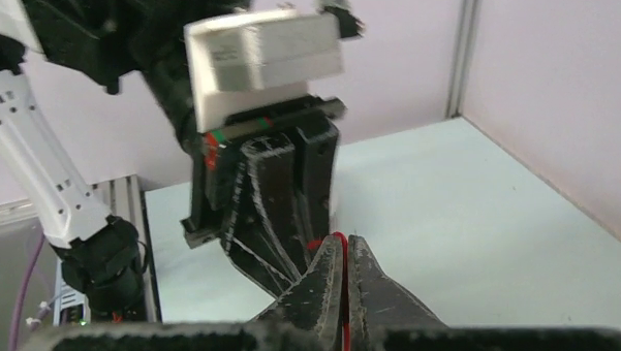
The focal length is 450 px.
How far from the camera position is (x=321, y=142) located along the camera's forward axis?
0.712 feet

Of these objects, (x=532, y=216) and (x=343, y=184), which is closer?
(x=532, y=216)

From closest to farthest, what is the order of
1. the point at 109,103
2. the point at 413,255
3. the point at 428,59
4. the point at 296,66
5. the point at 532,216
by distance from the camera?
the point at 296,66, the point at 413,255, the point at 532,216, the point at 109,103, the point at 428,59

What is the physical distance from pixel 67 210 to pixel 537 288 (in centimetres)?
62.3

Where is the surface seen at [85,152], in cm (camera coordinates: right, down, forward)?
(-40.6, -4.1, 84.0)

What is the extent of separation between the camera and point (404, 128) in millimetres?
1059

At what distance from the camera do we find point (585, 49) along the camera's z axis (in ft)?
2.275

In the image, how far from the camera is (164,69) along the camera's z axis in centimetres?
26.0

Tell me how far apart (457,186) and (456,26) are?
1.212ft

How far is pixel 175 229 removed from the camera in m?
0.763

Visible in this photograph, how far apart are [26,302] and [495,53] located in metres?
0.927

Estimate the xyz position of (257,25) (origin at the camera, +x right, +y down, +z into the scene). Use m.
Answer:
(-0.018, -0.052, 0.159)

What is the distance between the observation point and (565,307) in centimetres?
58.7

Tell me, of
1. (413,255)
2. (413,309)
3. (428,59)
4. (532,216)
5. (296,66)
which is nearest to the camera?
(413,309)

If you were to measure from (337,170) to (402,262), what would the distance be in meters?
0.260

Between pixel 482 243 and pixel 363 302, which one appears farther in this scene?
pixel 482 243

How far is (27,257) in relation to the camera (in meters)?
0.728

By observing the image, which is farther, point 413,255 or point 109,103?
point 109,103

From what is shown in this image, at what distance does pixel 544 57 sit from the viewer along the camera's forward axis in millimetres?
776

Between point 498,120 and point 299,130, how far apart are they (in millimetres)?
829

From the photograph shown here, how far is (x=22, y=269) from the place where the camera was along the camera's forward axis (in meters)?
0.710

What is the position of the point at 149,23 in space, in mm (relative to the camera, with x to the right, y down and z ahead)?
(-85, -81, 247)

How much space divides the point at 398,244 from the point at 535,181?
32.6cm
